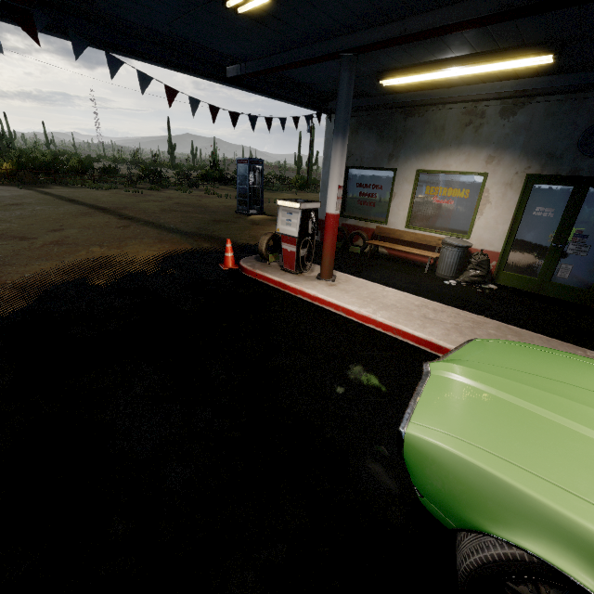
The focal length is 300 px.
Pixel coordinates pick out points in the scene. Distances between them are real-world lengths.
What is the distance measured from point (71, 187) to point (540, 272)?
26498 millimetres

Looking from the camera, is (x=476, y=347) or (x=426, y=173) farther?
(x=426, y=173)

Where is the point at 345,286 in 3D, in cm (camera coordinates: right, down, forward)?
(99, -22, 605)

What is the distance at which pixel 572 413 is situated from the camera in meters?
1.88

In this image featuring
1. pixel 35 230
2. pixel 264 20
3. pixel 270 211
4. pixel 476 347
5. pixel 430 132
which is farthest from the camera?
pixel 270 211

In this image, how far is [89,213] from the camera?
1249 cm

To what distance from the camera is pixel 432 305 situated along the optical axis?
5.39 m

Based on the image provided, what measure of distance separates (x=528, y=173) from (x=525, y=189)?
0.35 meters

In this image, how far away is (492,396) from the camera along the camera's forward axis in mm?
2070

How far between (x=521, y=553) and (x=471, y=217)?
25.1ft

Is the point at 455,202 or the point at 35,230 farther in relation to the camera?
the point at 35,230

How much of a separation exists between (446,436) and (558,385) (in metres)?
1.07

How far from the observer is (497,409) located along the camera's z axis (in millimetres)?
1946

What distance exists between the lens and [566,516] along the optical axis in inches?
52.5

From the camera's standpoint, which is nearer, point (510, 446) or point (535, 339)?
point (510, 446)

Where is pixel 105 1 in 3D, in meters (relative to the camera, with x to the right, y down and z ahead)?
(-2.66, -4.11, 4.13)

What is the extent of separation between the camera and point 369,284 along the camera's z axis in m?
6.24

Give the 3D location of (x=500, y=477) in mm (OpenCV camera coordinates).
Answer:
(1038, 919, 1513)

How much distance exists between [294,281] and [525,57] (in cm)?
528

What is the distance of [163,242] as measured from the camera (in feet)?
30.2

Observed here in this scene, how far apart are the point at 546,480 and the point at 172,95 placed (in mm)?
7522

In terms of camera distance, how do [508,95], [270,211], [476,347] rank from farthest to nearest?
[270,211]
[508,95]
[476,347]

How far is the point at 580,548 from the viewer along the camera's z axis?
4.22 ft
